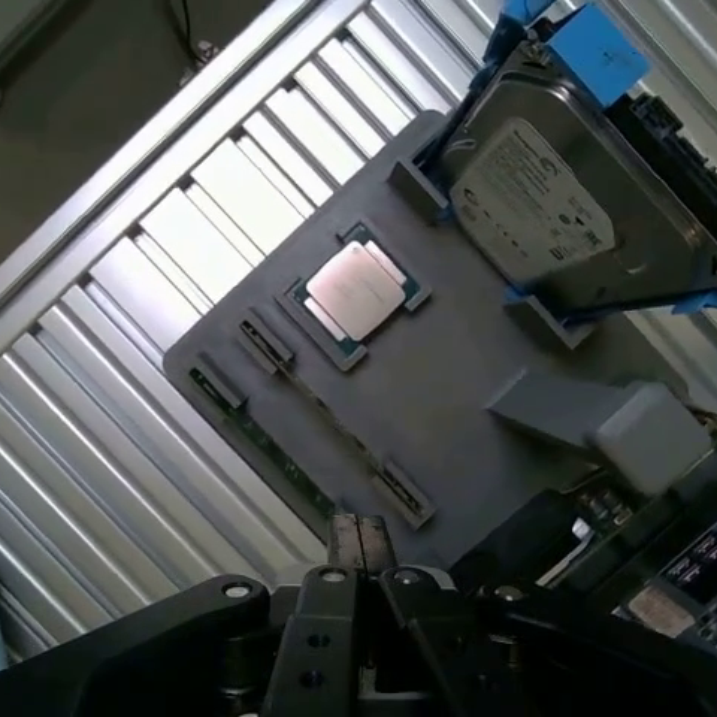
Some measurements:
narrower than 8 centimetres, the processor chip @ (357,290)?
Yes
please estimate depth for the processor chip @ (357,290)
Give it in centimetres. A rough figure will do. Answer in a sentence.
I'd say 31 centimetres.
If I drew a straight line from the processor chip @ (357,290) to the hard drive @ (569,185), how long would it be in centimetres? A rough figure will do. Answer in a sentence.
It's about 12 centimetres.
